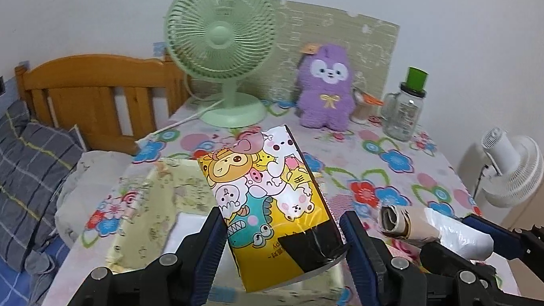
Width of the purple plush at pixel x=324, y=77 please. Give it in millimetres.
122

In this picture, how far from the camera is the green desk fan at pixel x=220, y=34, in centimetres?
38.0

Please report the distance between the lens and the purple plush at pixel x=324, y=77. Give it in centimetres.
55.3

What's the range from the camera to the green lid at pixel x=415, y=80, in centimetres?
51.0

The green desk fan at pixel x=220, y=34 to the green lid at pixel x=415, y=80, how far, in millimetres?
446

